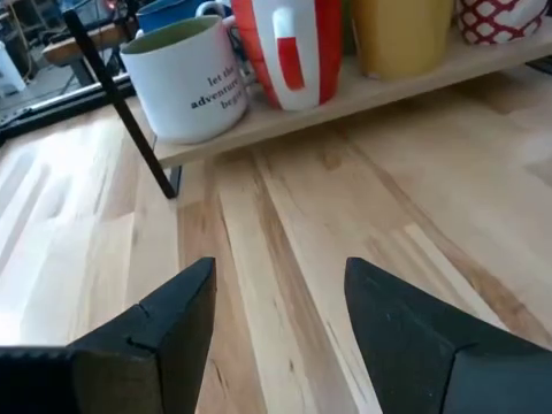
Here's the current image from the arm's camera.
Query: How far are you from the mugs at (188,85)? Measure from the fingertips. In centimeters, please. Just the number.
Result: 24.9
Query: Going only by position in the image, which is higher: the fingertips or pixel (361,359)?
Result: the fingertips
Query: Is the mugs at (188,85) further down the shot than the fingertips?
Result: no
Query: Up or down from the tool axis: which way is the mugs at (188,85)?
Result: up
